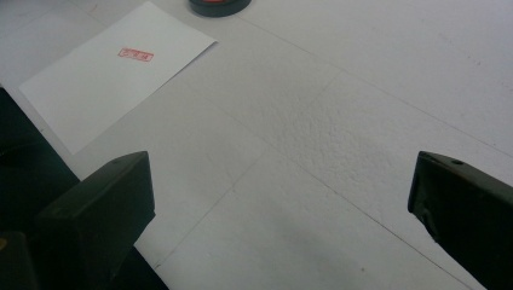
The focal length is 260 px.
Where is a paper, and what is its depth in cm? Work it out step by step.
Location: (93, 86)
Edge pixels: (46, 121), (175, 19)
Span in the image = √((175 - 46)² + (121 - 19)²) = 164 px
True span ≈ 14.9 cm
Distance = focal length · true span / span in the image = 260 · 14.9 / 164 = 23.6 cm
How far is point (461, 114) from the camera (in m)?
0.188
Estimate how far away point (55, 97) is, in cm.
22.7
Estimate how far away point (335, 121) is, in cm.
19.3
